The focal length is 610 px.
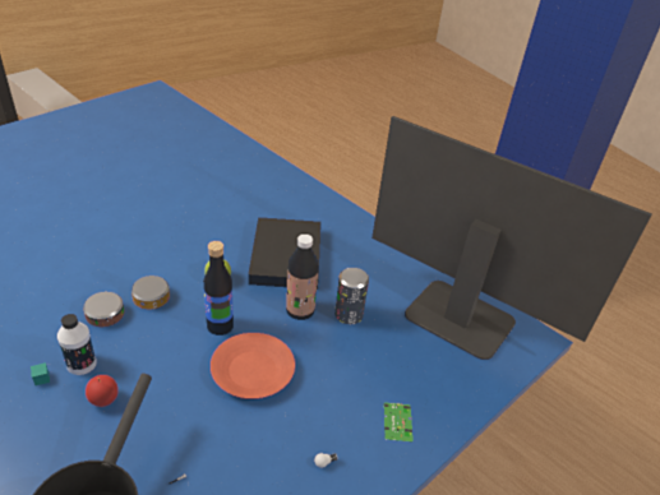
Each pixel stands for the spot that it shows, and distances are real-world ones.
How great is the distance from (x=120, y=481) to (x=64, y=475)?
90mm

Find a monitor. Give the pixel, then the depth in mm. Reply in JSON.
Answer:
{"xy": [498, 239], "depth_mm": 1257}

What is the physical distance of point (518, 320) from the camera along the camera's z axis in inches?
56.81

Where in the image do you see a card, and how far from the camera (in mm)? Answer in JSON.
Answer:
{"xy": [397, 422], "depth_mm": 1190}

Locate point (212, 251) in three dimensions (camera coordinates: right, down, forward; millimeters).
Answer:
(-233, 9, 1199)

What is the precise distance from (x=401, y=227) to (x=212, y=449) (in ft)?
2.080

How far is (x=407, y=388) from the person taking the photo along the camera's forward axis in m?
1.260

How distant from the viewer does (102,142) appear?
6.308 ft

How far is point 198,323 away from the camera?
135.2cm

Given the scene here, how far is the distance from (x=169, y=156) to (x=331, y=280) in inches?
28.82

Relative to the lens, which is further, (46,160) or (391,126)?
(46,160)

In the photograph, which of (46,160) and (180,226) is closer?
(180,226)

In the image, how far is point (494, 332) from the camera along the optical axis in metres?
1.393

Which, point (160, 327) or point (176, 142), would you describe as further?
point (176, 142)

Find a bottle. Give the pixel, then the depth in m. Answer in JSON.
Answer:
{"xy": [75, 346], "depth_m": 1.163}

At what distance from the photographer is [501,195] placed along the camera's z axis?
1.206 m

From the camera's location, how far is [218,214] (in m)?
1.672

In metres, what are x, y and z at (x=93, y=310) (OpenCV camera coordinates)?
(-0.517, 0.138, 1.308)

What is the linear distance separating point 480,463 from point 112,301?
4.571ft

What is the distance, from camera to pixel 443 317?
141.8 cm
